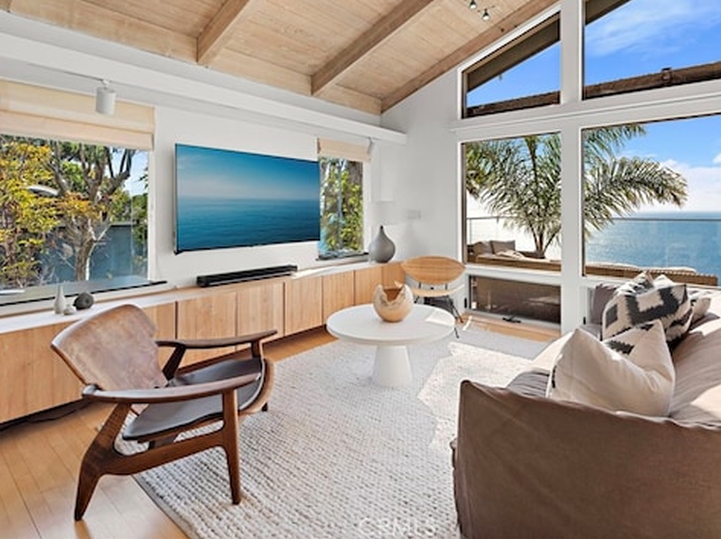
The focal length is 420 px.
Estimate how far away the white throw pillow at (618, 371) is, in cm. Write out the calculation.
Edges: (551, 373), (675, 373)
True size ~ 38.0 cm
Apparent size = 675 - 551 = 124 px
Depth = focal length * true size / apparent size = 420 * 38.0 / 124 = 128.7 cm
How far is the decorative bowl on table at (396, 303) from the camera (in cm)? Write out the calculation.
Edges: (372, 303), (414, 303)
True size ~ 29.6 cm
Apparent size = 414 - 372 = 42 px
Depth = focal length * true size / apparent size = 420 * 29.6 / 42 = 296.0 cm
